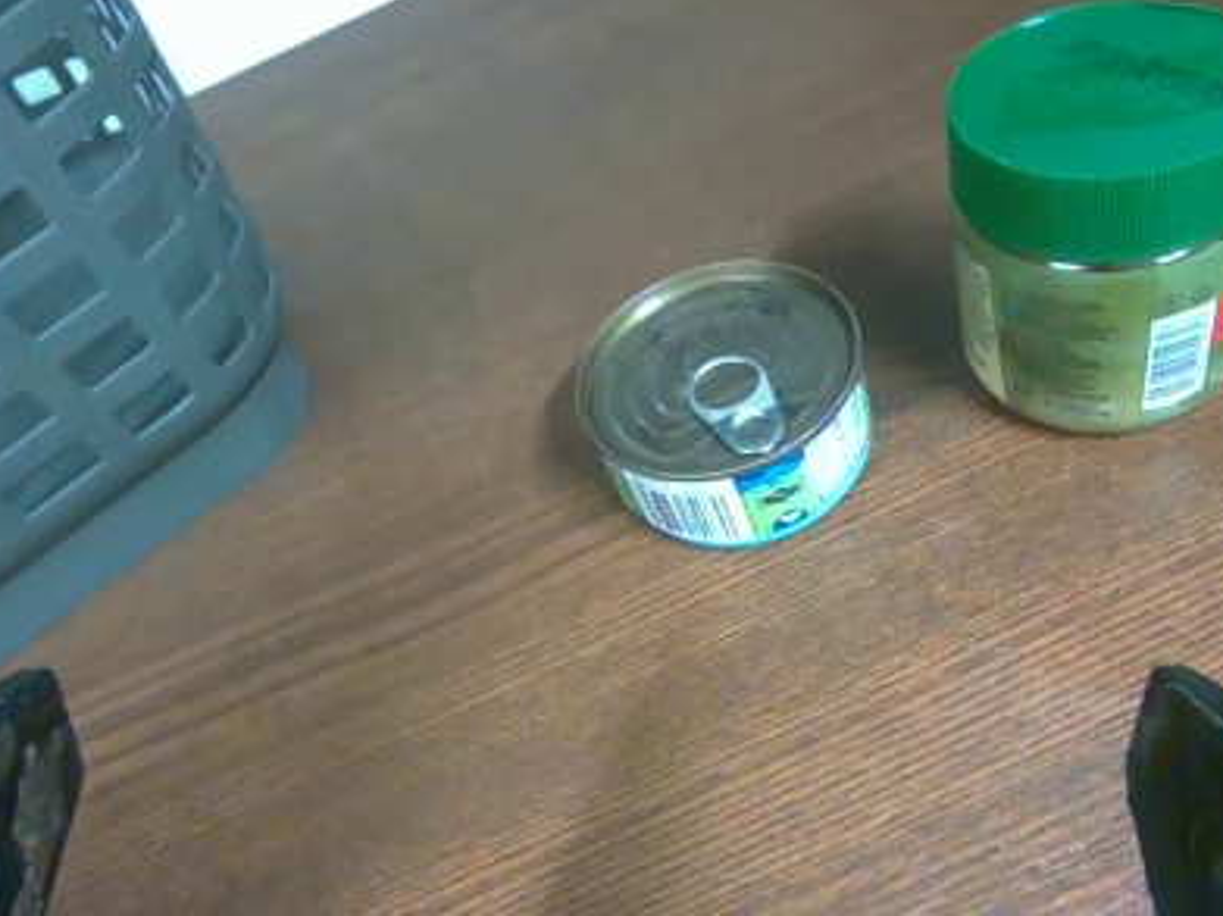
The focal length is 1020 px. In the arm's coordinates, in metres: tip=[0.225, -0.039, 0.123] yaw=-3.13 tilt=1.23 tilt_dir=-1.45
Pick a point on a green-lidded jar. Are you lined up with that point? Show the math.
Green-lidded jar: pixel (1108, 214)
Going straight down, the gripper lands: below the image
Gap right in the image ≈ 0.088 m
Gap up in the image ≈ 0.129 m
Image right, in the arm's axes = (cos(yaw), sin(yaw)) = (cos(-3.13), sin(-3.13)) = (-1.000, -0.012)
Image up, in the arm's axes = (-sin(yaw), cos(yaw)) = (0.012, -1.000)
Move = gap right × image right + gap up × image up = 0.088 × (-1.000, -0.012) + 0.129 × (0.012, -1.000) = (-0.086, -0.130) m
Target = tip + move = (0.225, -0.039) + (-0.086, -0.130) = (0.139, -0.169) m
Distance to move = √((-0.086)² + (-0.130)²) = 0.156 m
Lined up (within 0.02 m)? 0.156 ≥ 0.02, so no
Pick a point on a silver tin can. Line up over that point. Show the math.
Silver tin can: pixel (720, 401)
Going straight down, the gripper lands: below the image
Gap right in the image ≈ -0.004 m
Gap up in the image ≈ 0.133 m
Image right, in the arm's axes = (cos(yaw), sin(yaw)) = (cos(-3.13), sin(-3.13)) = (-1.000, -0.012)
Image up, in the arm's axes = (-sin(yaw), cos(yaw)) = (0.012, -1.000)
Move = gap right × image right + gap up × image up = -0.004 × (-1.000, -0.012) + 0.133 × (0.012, -1.000) = (0.006, -0.133) m
Target = tip + move = (0.225, -0.039) + (0.006, -0.133) = (0.231, -0.172) m
Distance to move = √(0.006² + (-0.133)²) = 0.133 m
Lined up to begin with (within 0.02 m)? 0.133 ≥ 0.02, so no
